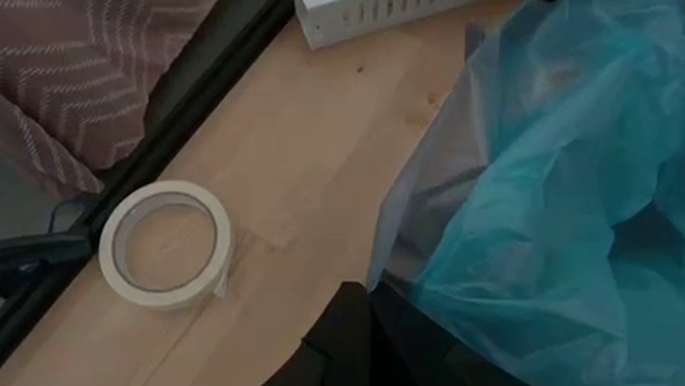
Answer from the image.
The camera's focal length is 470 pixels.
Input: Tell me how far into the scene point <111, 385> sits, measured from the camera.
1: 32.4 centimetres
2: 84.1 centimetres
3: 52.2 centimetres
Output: 1: 32.4 centimetres
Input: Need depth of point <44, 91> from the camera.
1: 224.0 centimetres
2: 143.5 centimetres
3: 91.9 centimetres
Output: 3: 91.9 centimetres
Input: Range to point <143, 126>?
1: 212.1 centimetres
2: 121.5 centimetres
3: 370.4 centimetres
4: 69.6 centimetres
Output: 2: 121.5 centimetres
